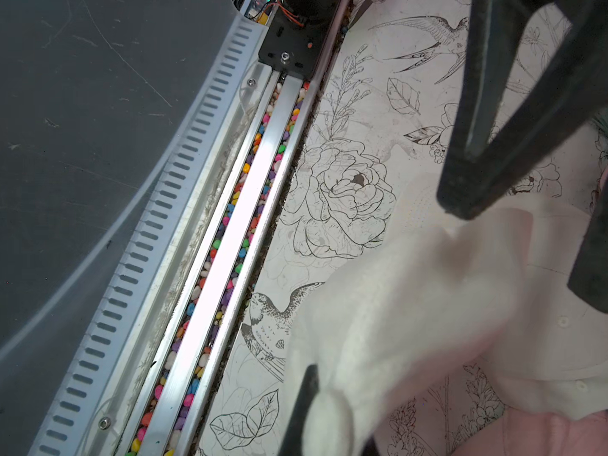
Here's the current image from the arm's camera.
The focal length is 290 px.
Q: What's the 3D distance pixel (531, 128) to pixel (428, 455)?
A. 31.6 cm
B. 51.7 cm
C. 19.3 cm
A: A
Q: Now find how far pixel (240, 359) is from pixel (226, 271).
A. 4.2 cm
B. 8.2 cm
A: B
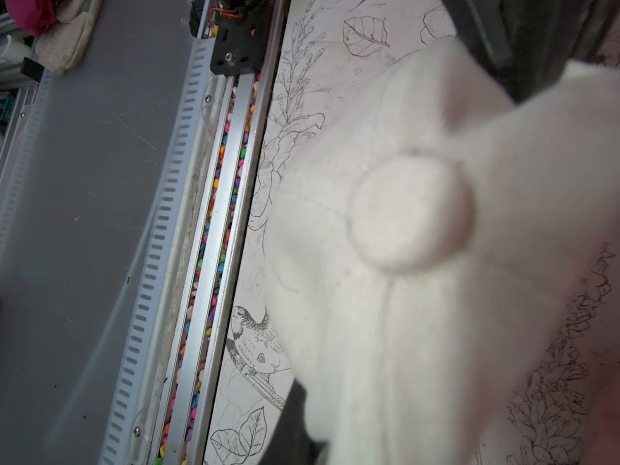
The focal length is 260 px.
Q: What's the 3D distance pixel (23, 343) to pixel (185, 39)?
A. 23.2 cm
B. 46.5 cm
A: B
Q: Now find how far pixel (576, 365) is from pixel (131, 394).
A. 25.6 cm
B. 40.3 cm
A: B
